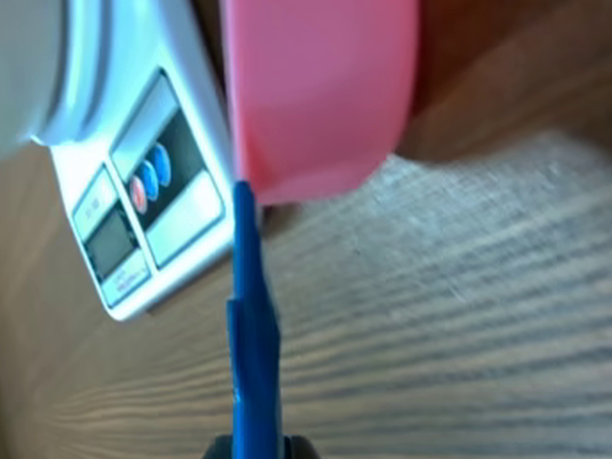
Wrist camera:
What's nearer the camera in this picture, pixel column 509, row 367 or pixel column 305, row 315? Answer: pixel column 509, row 367
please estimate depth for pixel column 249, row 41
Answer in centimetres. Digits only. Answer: 9.3
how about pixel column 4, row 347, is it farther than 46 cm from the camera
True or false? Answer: true
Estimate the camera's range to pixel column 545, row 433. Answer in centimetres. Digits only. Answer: 12.8
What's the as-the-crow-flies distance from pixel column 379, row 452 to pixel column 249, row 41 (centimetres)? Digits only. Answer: 12.8
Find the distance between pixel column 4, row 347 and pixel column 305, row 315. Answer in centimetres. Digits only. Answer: 63.7
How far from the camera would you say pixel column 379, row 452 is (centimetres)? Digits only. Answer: 17.1
